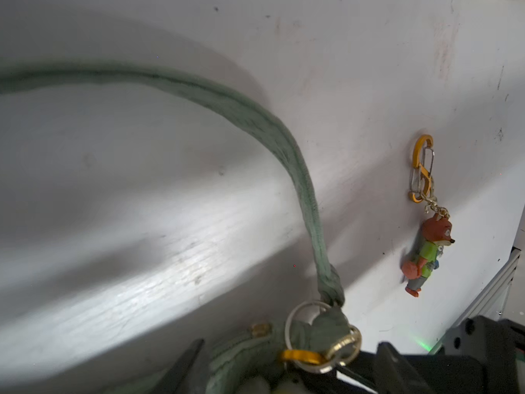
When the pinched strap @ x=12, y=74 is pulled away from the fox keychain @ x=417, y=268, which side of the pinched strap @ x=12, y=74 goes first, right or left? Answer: Left.
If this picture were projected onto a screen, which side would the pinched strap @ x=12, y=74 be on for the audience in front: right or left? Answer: Left.
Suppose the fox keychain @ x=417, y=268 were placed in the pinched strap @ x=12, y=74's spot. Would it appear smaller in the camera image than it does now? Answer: No.
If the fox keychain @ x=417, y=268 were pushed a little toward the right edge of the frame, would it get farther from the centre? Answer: Yes.
